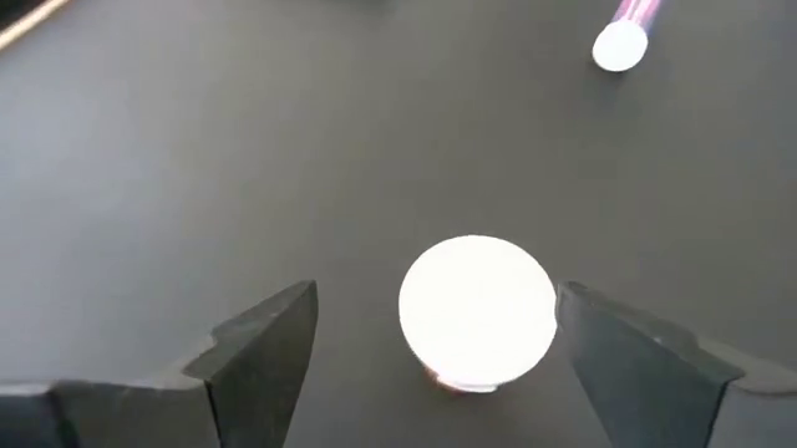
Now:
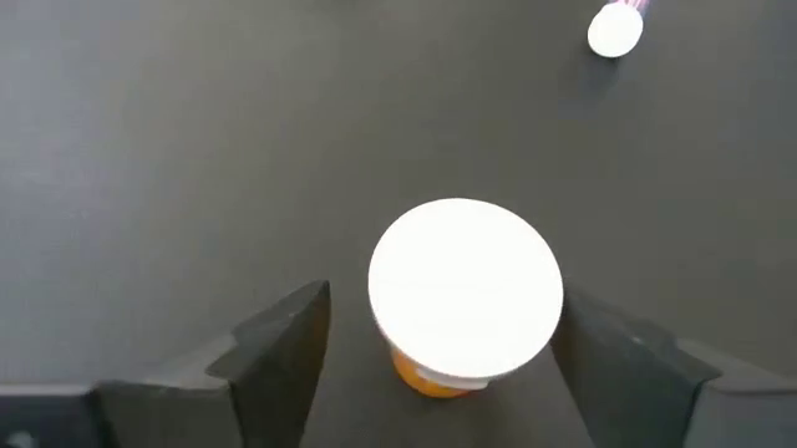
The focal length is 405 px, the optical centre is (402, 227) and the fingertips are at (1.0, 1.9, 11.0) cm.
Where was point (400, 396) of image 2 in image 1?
[424, 397]
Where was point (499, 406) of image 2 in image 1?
[512, 406]
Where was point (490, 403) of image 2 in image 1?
[502, 404]
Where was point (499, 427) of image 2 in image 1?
[511, 424]
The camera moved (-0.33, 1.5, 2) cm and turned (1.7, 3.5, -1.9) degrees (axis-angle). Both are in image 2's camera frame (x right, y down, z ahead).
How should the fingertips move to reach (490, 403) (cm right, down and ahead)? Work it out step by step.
Same point in image 1: (502, 404)
Lens distortion: small
Corrected for the turn = (502, 404) rotated by (-1.7, -3.5, 1.9) degrees = (471, 419)
Disparity in x = 471 - 490 = -19 px
Pixels from centre = 471 - 402 = 69 px
Depth = (focal length × move right - pixels from centre × move ahead) / disparity = (405 × (-0.33) - 69 × 2) / (-19) = (-133.65 - 138) / (-19) = -271.65 / (-19) = 14.3 cm
Right of the camera = (x - centre x) × depth / focal length = (490 - 402) × 14.3 / 405 = 3.1 cm
Down from the camera = (y - centre y) × depth / focal length = (403 - 227) × 14.3 / 405 = 6.2 cm
From the fingertips = (right, down, depth) - fingertips = (3.1, 6.2, 14.3) - (1.0, 1.9, 11.0) = (2.1, 4.3, 3.3) cm
Between the fingers? no
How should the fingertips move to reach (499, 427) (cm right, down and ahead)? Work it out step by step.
Same point in image 1: (511, 424)
Lens distortion: small
Corrected for the turn = (511, 424) rotated by (-1.7, -3.5, 1.9) degrees = (480, 439)
Disparity in x = 480 - 499 = -19 px
Pixels from centre = 480 - 402 = 78 px
Depth = (focal length × move right - pixels from centre × move ahead) / disparity = (405 × (-0.33) - 78 × 2) / (-19) = (-133.65 - 156) / (-19) = -289.65 / (-19) = 15.2 cm
Right of the camera = (x - centre x) × depth / focal length = (499 - 402) × 15.2 / 405 = 3.6 cm
Down from the camera = (y - centre y) × depth / focal length = (427 - 227) × 15.2 / 405 = 7.5 cm
From the fingertips = (right, down, depth) - fingertips = (3.6, 7.5, 15.2) - (1.0, 1.9, 11.0) = (2.6, 5.6, 4.2) cm
Between the fingers? no
